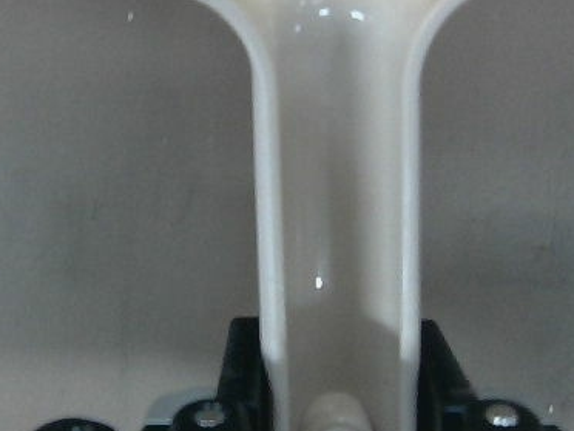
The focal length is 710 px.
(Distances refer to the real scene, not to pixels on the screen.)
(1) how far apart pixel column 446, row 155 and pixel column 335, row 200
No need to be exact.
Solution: Around 9 centimeters.
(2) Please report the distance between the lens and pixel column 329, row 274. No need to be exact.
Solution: Around 14 centimeters.
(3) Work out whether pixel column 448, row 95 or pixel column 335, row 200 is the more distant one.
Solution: Pixel column 448, row 95.
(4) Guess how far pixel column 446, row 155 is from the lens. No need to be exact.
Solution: Around 22 centimeters.
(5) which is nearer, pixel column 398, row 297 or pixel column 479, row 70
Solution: Pixel column 398, row 297.
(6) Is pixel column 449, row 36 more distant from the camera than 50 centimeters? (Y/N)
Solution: N.
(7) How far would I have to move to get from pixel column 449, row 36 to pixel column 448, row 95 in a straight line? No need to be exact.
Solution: Around 2 centimeters.
